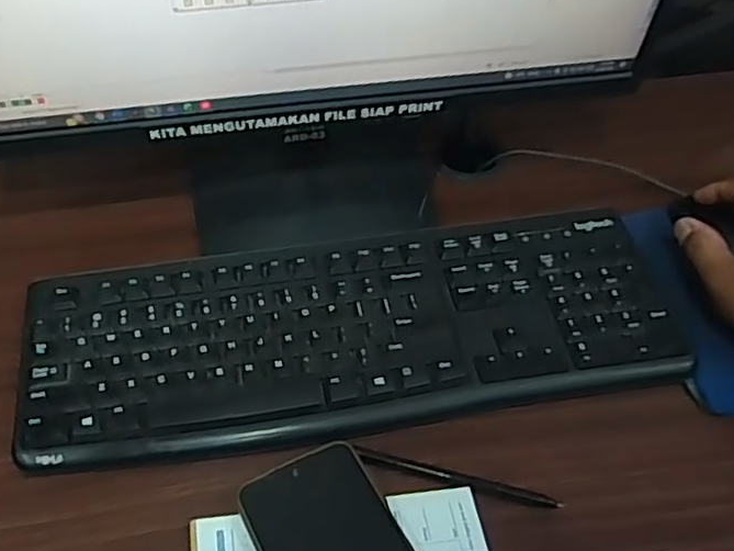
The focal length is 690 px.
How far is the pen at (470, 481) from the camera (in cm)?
41.9
